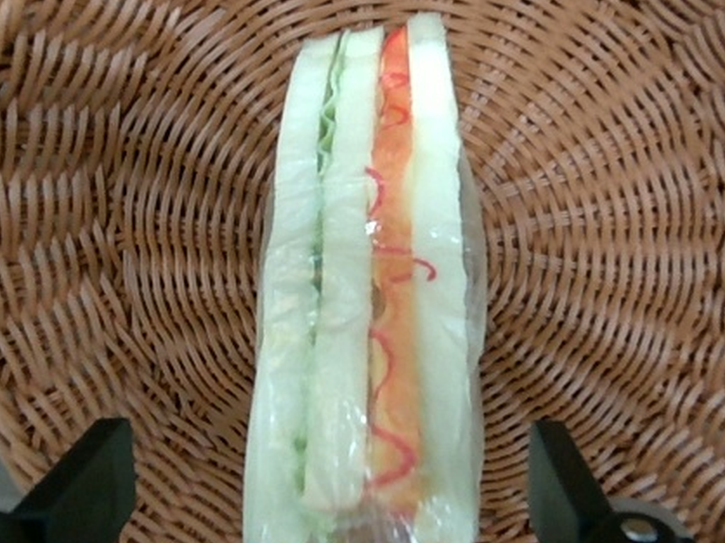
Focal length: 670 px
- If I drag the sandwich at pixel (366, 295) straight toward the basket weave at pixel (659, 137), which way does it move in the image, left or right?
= right
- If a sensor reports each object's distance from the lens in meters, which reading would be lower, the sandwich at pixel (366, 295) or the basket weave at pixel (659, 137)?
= the sandwich
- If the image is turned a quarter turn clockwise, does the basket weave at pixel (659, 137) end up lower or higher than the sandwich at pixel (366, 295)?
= lower
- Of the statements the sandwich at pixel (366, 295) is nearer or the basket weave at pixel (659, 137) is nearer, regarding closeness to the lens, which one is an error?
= the basket weave is nearer
